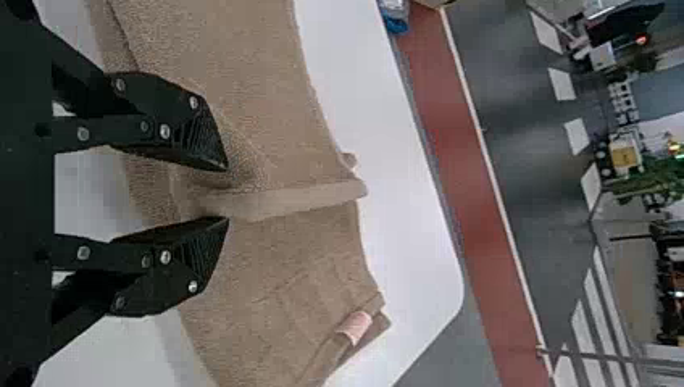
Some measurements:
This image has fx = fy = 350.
Looking at this photo, is the point at <583, 63> farther from the camera than the point at <265, 73>? Yes
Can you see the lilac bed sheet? No
towel visible? Yes
